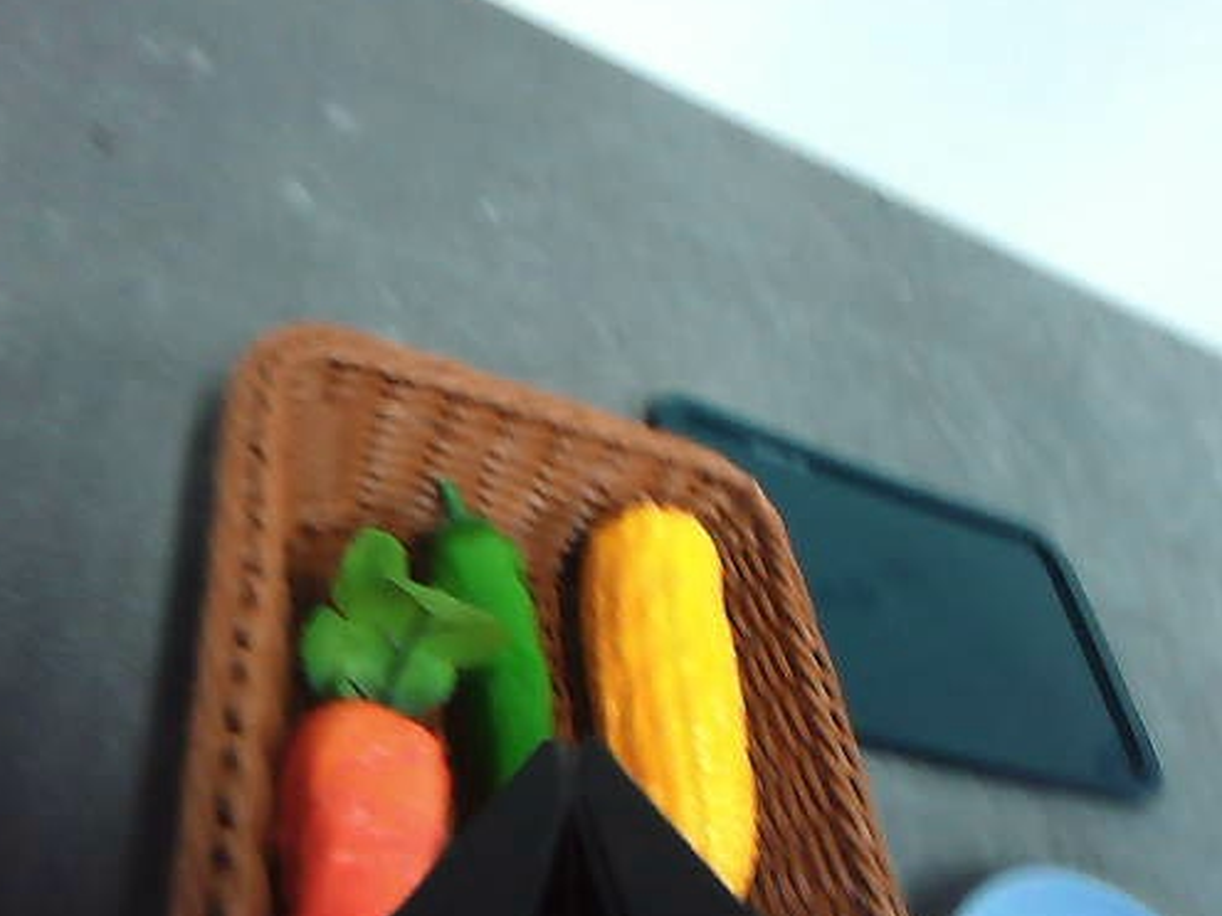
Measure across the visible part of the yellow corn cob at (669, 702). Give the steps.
Real size ≈ 4.4 cm
Edges: (599, 715), (740, 691)
Apparent size = √((740 - 599)² + (715 - 691)²) = 143 px
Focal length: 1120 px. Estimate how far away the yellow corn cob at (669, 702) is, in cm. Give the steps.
Depth = focal length · real size / apparent size = 1120 · 4.4 / 143 = 34.5 cm
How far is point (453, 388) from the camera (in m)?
0.353
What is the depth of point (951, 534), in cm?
58.4
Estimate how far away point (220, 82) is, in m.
0.502
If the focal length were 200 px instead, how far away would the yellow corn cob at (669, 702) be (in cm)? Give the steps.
Depth = focal length · real size / apparent size = 200 · 4.4 / 143 = 6.2 cm
